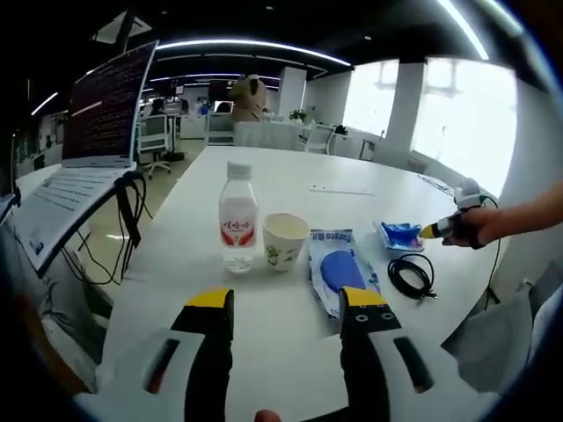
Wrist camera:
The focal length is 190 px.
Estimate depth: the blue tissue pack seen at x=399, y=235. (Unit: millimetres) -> approximately 363 mm
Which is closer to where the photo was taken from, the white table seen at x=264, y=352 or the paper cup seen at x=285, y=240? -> the white table
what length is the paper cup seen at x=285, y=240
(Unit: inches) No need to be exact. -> approximately 4 in
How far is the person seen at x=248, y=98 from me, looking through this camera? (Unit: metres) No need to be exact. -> approximately 1.98 m
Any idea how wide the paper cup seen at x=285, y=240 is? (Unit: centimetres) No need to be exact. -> approximately 6 cm
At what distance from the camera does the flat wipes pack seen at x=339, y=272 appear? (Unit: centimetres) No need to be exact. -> approximately 30 cm
